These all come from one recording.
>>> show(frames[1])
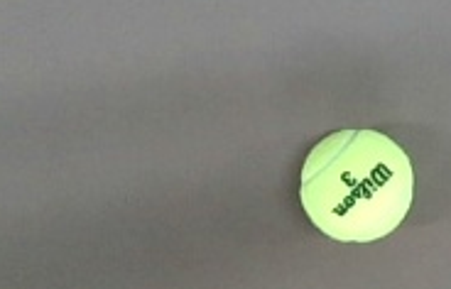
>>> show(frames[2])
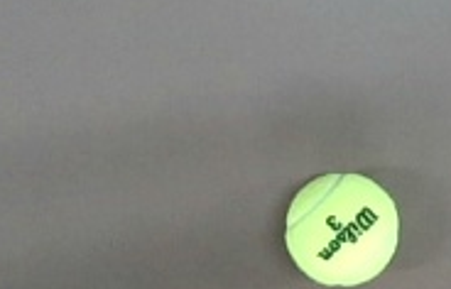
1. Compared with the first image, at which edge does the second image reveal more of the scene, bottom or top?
top
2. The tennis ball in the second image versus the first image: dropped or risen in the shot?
dropped
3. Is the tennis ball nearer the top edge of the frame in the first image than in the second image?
yes
